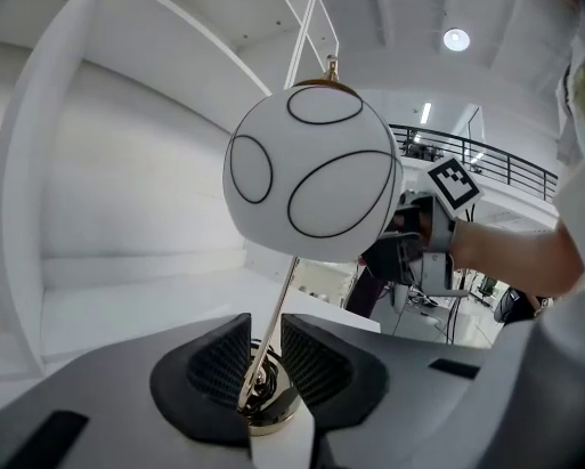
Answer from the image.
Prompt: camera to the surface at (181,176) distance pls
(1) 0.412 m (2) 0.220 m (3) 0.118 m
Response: 1

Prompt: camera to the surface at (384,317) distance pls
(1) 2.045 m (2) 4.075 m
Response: 1

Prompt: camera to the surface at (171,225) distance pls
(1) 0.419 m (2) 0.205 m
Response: 1

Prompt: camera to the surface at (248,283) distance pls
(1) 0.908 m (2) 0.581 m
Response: 2

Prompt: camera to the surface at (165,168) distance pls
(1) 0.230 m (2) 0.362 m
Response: 2

